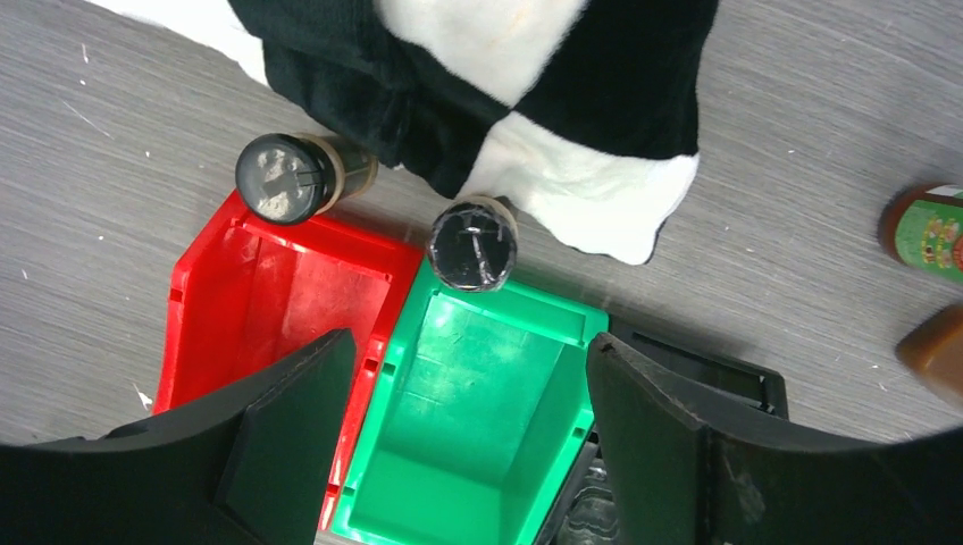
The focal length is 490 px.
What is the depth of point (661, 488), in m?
0.089
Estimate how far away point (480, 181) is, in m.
0.239
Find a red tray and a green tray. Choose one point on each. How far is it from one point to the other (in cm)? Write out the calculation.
Red tray: pixel (275, 284), depth: about 34.1 cm
Green tray: pixel (479, 417), depth: about 36.3 cm
Offset in the image plane: about 17.3 cm
Depth offset = 36.3 - 34.1 = 2.2 cm
Distance = sqrt(offset in the image plane^2 + depth offset^2) = sqrt(17.3^2 + 2.2^2) = 17.4 cm
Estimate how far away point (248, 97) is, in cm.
30.7
